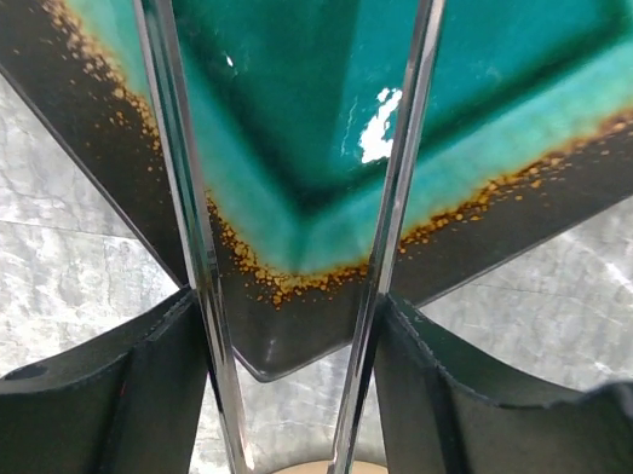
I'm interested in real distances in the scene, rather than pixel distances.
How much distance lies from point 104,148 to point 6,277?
0.075 m

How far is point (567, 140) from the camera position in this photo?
0.502 feet

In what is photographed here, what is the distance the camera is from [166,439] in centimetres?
10.2

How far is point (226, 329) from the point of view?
16.2 cm

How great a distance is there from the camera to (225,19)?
0.135 meters

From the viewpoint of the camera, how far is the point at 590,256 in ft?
0.629

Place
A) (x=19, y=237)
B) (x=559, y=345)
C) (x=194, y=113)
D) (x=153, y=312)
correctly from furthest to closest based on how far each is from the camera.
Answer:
(x=559, y=345)
(x=19, y=237)
(x=194, y=113)
(x=153, y=312)

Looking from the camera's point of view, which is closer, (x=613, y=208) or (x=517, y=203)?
(x=517, y=203)

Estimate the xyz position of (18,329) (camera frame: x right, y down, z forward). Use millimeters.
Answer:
(-114, 35, 179)

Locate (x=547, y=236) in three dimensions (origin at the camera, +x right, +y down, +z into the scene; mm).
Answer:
(77, 0, 158)

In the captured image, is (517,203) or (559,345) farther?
(559,345)

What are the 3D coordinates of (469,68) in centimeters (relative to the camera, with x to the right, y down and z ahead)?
(4.8, -5.3, 14.7)

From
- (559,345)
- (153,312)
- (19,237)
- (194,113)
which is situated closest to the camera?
(153,312)

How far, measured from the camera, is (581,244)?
0.189m

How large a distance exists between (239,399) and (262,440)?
0.029 metres

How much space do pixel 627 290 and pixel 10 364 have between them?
254 millimetres

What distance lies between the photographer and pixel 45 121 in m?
0.128

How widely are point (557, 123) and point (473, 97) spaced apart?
2.9cm

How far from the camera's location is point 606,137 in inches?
5.99

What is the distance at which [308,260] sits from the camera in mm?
163

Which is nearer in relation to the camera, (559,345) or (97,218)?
(97,218)

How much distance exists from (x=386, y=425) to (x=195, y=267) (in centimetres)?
7.5

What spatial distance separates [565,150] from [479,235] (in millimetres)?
38
